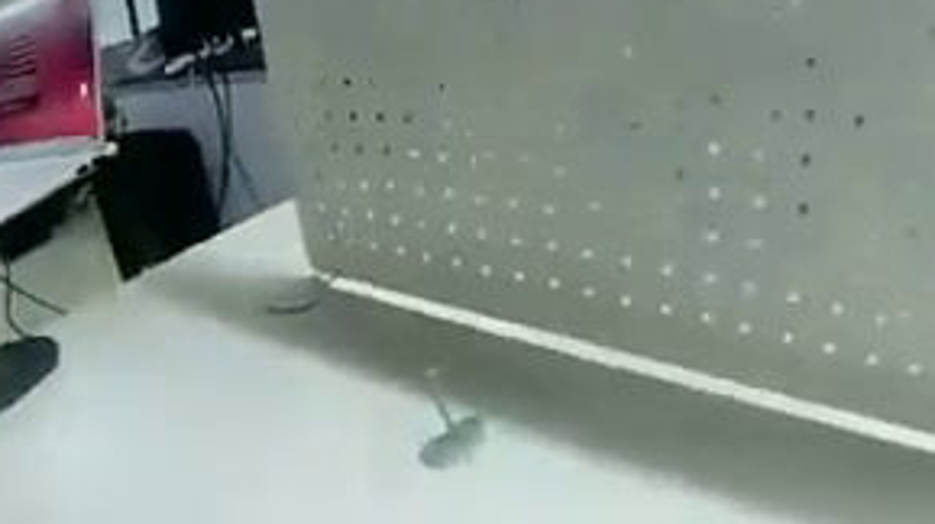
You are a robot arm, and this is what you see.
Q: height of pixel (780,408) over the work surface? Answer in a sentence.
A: Pixel (780,408) is 0.000 m above the work surface.
